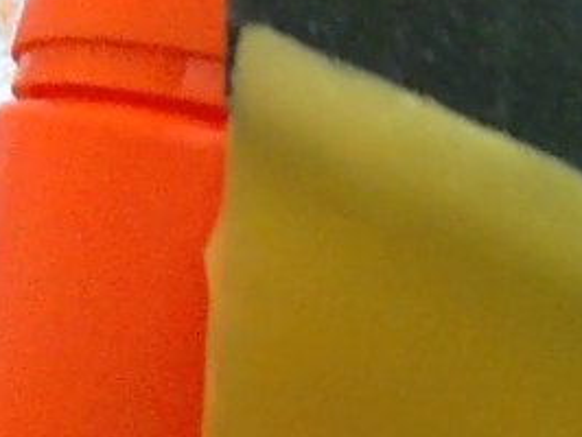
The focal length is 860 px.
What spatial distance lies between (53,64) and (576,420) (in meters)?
0.050

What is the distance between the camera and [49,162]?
6.9cm

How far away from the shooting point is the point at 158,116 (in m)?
0.068

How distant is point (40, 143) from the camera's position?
7.0cm

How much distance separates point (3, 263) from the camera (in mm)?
69

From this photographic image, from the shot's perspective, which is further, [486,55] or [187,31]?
[187,31]

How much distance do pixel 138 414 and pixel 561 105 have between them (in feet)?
0.129

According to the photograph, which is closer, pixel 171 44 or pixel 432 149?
pixel 432 149

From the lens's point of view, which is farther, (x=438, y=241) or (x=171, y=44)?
(x=171, y=44)

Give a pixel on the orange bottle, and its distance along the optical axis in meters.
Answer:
(64,394), 0.066 meters

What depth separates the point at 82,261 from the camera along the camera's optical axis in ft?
0.218

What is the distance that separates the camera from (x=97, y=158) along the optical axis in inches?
2.65

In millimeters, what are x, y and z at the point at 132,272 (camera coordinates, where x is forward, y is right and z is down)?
(66, -12, 4)

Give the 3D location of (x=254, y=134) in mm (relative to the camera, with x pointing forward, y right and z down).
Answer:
(46, -2, -4)

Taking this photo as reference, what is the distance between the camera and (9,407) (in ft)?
0.217

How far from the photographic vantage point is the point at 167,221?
6.6 cm

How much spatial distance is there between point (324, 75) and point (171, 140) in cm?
2.5
